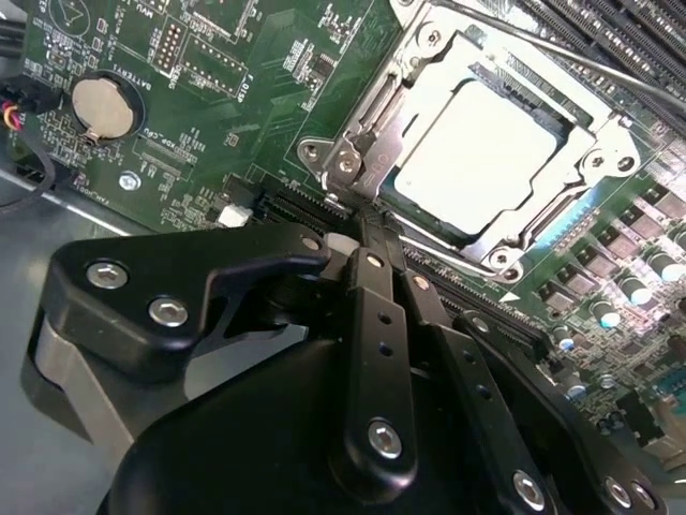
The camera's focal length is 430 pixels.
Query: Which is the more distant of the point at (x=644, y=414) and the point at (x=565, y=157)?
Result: The point at (x=644, y=414)
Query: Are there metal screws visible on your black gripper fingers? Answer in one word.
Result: Yes
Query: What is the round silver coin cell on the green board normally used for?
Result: powering the clock and saved settings
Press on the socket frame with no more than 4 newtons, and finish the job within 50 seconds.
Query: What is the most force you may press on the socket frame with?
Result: 4 newtons
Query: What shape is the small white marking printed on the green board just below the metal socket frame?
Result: a triangle
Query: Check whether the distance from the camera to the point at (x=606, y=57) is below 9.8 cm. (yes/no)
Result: No
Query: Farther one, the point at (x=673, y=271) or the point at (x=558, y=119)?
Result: The point at (x=673, y=271)
